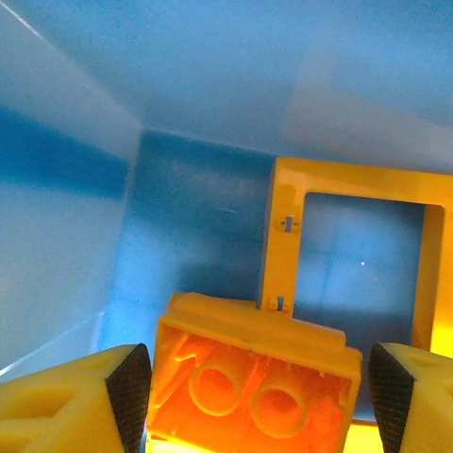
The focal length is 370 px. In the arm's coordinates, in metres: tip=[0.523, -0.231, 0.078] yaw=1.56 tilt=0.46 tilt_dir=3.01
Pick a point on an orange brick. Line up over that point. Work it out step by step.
Orange brick: at (254, 382)
Going straight down, the gripper lands at: (259, 359)
Gap right in the picture: about -0.002 m
Gap up in the picture: about -0.009 m
Picture right, in the arm's axes = (cos(yaw), sin(yaw)) = (cos(1.56), sin(1.56)) = (0.011, 1.000)
Picture up, in the arm's axes = (-sin(yaw), cos(yaw)) = (-1.000, 0.011)
Move = gap right * picture right + gap up * picture up = -0.002 * (0.011, 1.000) + (-0.009) * (-1.000, 0.011) = (0.009, -0.002) m
New position = tip + move = (0.523, -0.231) + (0.009, -0.002) = (0.532, -0.233) m
Distance to move = sqrt(0.009^2 + (-0.002)^2) = 0.009 m
Lined up before moving (within 0.02 m)? 0.009 < 0.02, so yes
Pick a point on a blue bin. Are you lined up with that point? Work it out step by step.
Blue bin: at (41, 217)
Going straight down, the gripper lands at: (259, 359)
Gap right in the picture: about -0.053 m
Gap up in the picture: about 0.037 m
Picture right, in the arm's axes = (cos(yaw), sin(yaw)) = (cos(1.56), sin(1.56)) = (0.011, 1.000)
Picture up, in the arm's axes = (-sin(yaw), cos(yaw)) = (-1.000, 0.011)
Move = gap right * picture right + gap up * picture up = -0.053 * (0.011, 1.000) + 0.037 * (-1.000, 0.011) = (-0.038, -0.053) m
New position = tip + move = (0.523, -0.231) + (-0.038, -0.053) = (0.485, -0.284) m
Distance to move = sqrt((-0.038)^2 + (-0.053)^2) = 0.065 m
Lined up (within 0.02 m)? 0.065 >= 0.02, so no
